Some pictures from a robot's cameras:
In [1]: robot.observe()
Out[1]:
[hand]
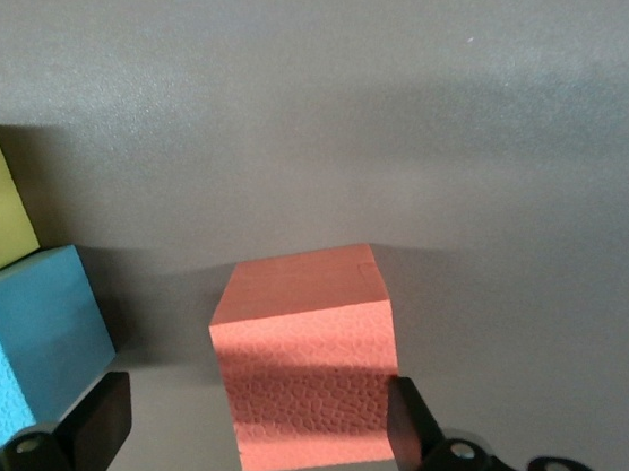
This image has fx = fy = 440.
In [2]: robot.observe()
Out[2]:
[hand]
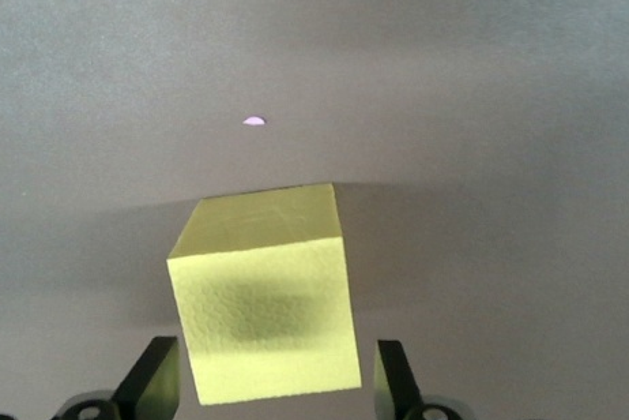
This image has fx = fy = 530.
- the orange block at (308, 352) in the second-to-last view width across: 2.3 in
